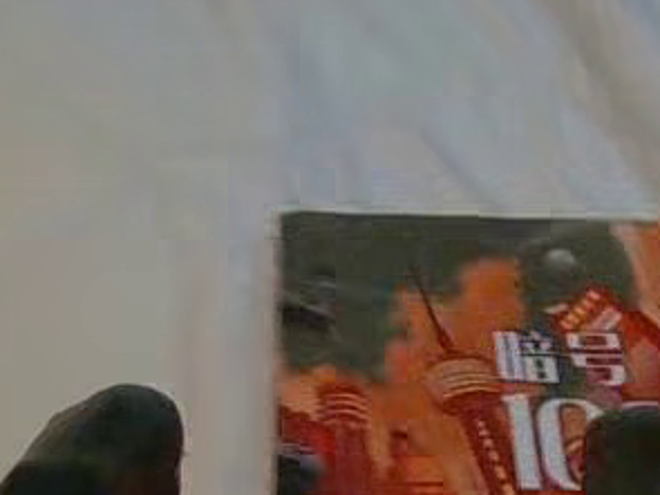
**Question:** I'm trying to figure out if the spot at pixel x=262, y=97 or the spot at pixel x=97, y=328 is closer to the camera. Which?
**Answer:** the spot at pixel x=97, y=328

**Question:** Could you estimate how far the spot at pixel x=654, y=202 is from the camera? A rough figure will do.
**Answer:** 29cm

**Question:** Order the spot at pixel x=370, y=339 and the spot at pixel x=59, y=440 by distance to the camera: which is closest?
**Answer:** the spot at pixel x=59, y=440

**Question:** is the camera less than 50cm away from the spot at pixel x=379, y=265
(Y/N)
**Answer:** Y

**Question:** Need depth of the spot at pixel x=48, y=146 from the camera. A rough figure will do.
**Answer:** 27cm

